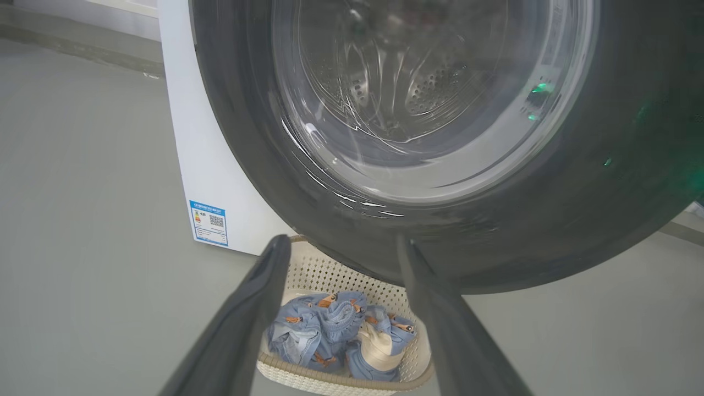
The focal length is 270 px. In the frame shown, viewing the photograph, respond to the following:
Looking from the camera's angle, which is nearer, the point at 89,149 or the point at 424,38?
the point at 424,38

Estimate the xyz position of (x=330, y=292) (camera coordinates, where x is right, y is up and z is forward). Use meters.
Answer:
(-0.041, -0.201, 0.545)

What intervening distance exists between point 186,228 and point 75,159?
1.205 feet

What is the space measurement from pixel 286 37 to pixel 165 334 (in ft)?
1.553

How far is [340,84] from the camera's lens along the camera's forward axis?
1.224 feet

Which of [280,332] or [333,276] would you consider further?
[333,276]

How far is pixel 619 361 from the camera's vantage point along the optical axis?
607 mm

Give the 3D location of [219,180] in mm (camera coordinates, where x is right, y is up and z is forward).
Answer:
(-215, 18, 446)

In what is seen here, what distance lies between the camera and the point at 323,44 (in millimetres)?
344

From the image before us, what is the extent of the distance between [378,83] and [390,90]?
20 millimetres

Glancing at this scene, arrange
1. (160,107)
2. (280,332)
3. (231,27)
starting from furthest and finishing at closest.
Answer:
1. (160,107)
2. (280,332)
3. (231,27)

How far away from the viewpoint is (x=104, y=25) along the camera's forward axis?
115.0cm

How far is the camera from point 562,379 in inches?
21.11

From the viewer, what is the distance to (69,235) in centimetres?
49.9

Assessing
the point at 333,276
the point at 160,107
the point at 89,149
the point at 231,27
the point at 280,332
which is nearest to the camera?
the point at 231,27

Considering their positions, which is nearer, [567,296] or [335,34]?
[335,34]

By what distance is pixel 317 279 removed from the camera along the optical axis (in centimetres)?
53.5

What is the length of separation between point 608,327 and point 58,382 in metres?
1.124

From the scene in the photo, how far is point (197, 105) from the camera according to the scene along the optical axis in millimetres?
373

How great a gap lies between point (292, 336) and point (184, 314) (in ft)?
0.666

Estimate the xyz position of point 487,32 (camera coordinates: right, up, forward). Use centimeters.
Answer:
(16.1, 18.9, 31.7)

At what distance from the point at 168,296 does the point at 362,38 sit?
20.31 inches

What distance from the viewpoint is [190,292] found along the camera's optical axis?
1.576ft
